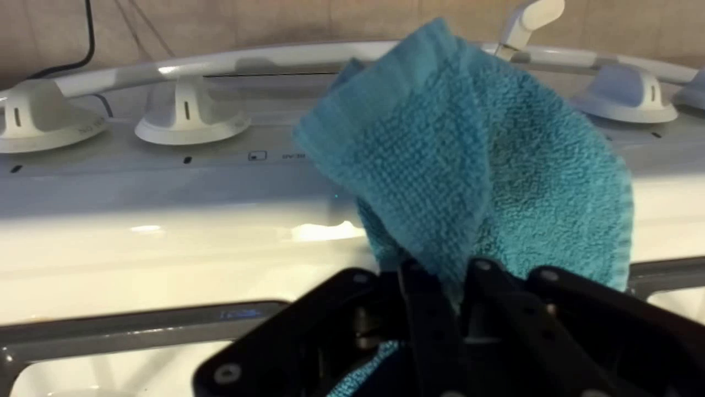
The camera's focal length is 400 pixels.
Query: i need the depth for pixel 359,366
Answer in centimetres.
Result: Roughly 11.9 centimetres from the viewpoint.
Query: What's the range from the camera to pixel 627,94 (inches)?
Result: It's 9.0 inches away.
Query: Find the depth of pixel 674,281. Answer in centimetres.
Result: The camera is 20.1 centimetres from pixel 674,281.
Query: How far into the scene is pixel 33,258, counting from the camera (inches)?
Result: I'd estimate 6.1 inches.
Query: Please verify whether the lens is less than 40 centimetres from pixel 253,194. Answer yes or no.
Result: yes
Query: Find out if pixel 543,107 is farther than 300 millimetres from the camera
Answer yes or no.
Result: no
